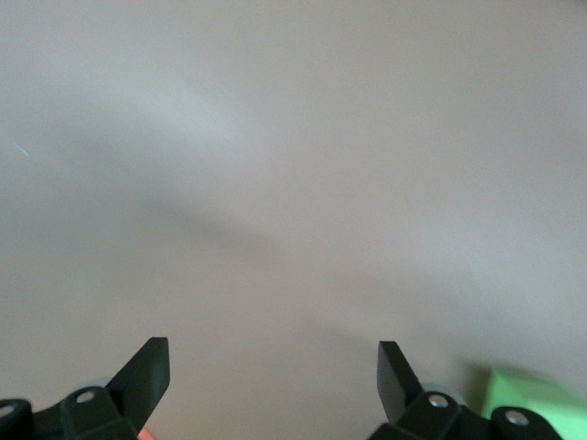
- lateral/vertical alignment correction for the green block at (538, 394)
I need it in centimetres. A rough figure will do.
- 21cm to the right, 9cm down
- Along the approach direction, how far is the green block at (538, 394) past the fingertips (centimetres)? A rough figure will do.
- 12cm
